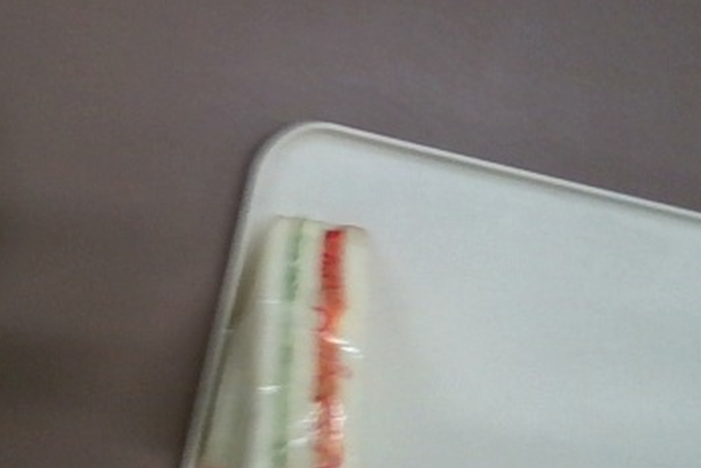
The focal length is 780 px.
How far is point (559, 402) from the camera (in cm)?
41.4
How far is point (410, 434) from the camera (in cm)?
40.8
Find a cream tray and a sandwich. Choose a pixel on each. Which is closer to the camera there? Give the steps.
Cream tray: pixel (601, 388), depth ≈ 41.6 cm
Sandwich: pixel (296, 368), depth ≈ 35.9 cm
Depths: 35.9 < 41.6
Answer: sandwich
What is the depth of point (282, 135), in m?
0.391
